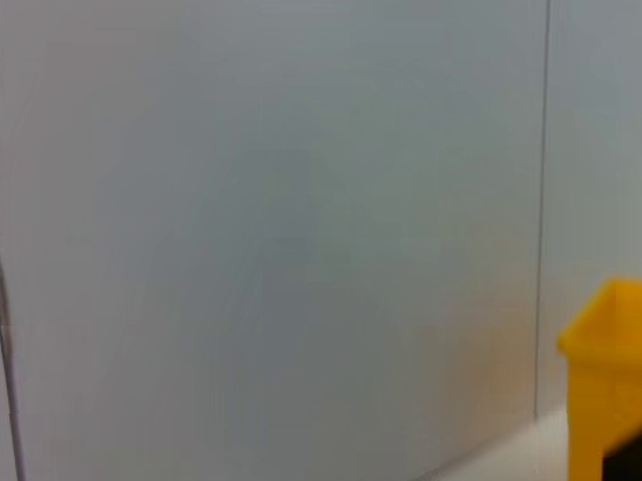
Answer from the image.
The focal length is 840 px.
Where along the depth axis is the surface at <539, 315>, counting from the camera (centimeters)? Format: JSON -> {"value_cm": 66.2}
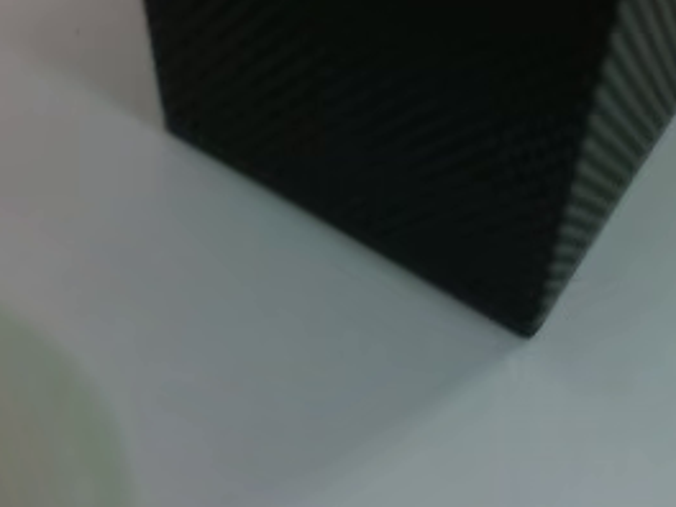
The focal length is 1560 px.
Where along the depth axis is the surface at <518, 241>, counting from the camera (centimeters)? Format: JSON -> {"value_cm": 22.2}
